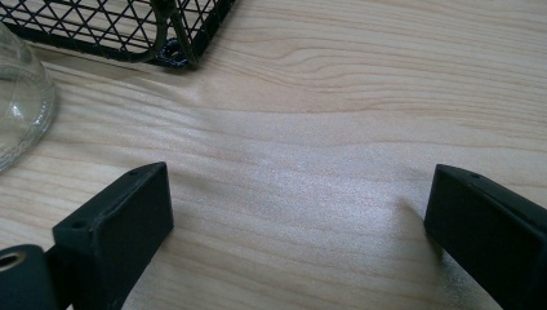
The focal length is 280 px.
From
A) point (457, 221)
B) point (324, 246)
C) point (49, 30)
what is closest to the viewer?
point (457, 221)

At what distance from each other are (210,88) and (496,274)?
11.5 cm

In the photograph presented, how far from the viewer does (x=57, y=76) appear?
0.129 m

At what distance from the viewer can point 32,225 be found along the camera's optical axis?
3.84 inches

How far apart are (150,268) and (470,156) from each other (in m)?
0.125

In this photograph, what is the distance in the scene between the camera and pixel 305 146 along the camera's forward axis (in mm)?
112

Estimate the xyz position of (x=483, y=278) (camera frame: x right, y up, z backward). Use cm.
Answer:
(5.0, -2.9, -6.6)

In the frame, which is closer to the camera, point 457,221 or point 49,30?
point 457,221

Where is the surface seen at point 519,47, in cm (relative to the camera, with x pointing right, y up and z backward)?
(12.1, 5.3, -13.7)

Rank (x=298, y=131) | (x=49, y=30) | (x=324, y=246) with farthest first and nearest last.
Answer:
(x=49, y=30), (x=298, y=131), (x=324, y=246)

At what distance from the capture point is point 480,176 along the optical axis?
74 millimetres

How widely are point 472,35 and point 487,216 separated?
0.119 m

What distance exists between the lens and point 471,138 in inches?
4.48

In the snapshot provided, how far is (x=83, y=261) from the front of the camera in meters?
0.054

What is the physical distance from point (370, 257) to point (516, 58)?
123 millimetres

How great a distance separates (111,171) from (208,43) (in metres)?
0.070

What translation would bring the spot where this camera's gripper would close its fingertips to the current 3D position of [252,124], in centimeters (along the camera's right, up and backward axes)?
(-1.7, 1.9, -0.5)

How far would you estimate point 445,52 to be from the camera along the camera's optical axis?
0.447 ft

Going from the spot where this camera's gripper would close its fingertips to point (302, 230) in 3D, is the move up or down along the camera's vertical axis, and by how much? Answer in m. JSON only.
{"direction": "down", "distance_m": 0.020}

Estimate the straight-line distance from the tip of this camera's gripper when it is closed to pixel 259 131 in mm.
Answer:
22

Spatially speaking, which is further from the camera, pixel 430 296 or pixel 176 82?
pixel 176 82

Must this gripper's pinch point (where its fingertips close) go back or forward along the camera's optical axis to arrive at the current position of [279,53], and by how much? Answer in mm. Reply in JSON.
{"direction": "forward", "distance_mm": 24}

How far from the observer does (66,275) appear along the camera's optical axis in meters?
0.054

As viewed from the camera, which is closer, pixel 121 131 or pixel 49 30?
pixel 121 131

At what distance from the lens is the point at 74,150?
111 millimetres

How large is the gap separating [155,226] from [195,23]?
0.345 feet

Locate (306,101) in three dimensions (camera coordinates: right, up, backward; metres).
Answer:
(0.015, 0.023, -0.123)
